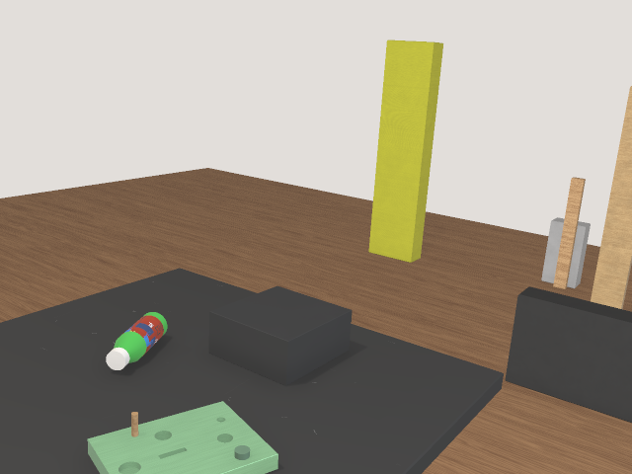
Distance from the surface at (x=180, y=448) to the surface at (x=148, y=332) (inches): 11.4
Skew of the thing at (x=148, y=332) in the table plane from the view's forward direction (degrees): 9
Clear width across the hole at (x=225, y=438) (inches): 0.7
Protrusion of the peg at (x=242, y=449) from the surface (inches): 0.3
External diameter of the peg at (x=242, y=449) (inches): 0.7
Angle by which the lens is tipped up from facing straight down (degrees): 74
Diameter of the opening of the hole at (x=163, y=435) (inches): 0.8
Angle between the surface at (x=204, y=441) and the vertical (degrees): 90
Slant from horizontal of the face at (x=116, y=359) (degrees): 90
